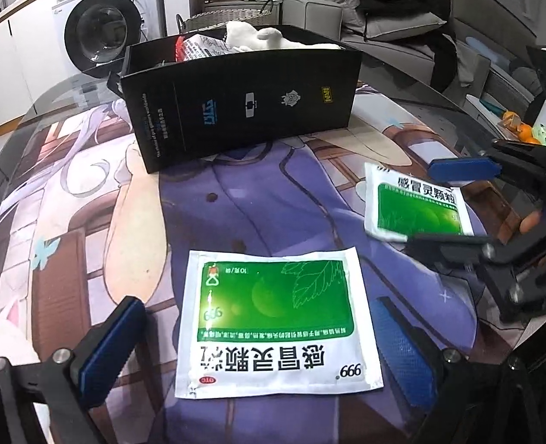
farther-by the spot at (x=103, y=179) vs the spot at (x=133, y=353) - 7.1 cm
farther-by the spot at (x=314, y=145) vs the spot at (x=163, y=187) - 3.8 cm
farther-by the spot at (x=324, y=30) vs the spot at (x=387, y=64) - 53.6 cm
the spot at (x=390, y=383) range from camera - 9.4 cm
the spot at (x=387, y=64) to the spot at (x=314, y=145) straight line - 40.0 cm
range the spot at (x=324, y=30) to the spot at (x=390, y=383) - 130.1 cm
